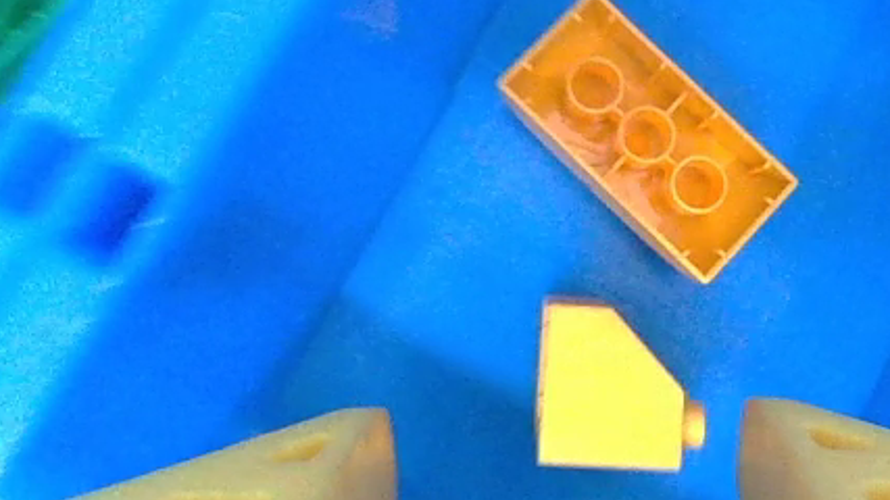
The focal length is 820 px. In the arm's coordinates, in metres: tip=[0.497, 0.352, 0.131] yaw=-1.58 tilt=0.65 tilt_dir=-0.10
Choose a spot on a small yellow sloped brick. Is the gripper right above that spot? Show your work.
Small yellow sloped brick: at (609, 388)
Going straight down, the gripper lands at: (543, 383)
Gap right in the image ≈ 0.013 m
Gap up in the image ≈ -0.001 m
Image right, in the arm's axes = (cos(yaw), sin(yaw)) = (cos(-1.58), sin(-1.58)) = (-0.009, -1.000)
Image up, in the arm's axes = (-sin(yaw), cos(yaw)) = (1.000, -0.009)
Move = gap right × image right + gap up × image up = 0.013 × (-0.009, -1.000) + (-0.001) × (1.000, -0.009) = (-0.001, -0.013) m
Goal = tip + move = (0.497, 0.352) + (-0.001, -0.013) = (0.496, 0.339) m
Length of the move = √((-0.001)² + (-0.013)²) = 0.013 m
Lined up (within 0.02 m)? 0.013 < 0.02, so yes
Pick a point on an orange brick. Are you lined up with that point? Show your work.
Orange brick: at (651, 134)
Going straight down, the gripper lands at: (543, 383)
Gap right in the image ≈ 0.026 m
Gap up in the image ≈ 0.053 m
Image right, in the arm's axes = (cos(yaw), sin(yaw)) = (cos(-1.58), sin(-1.58)) = (-0.009, -1.000)
Image up, in the arm's axes = (-sin(yaw), cos(yaw)) = (1.000, -0.009)
Move = gap right × image right + gap up × image up = 0.026 × (-0.009, -1.000) + 0.053 × (1.000, -0.009) = (0.053, -0.026) m
Goal = tip + move = (0.497, 0.352) + (0.053, -0.026) = (0.550, 0.326) m
Length of the move = √(0.053² + (-0.026)²) = 0.059 m
Lined up (within 0.02 m)? 0.059 ≥ 0.02, so no
